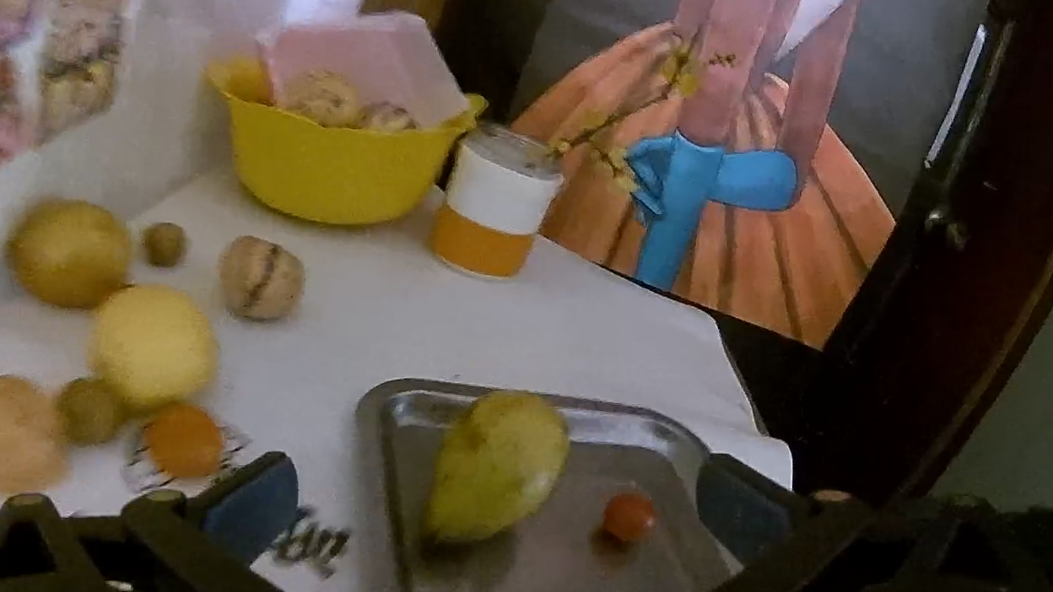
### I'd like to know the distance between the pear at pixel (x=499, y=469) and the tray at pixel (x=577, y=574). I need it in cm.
About 7.0 cm.

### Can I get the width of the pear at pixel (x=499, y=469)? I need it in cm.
About 4.9 cm.

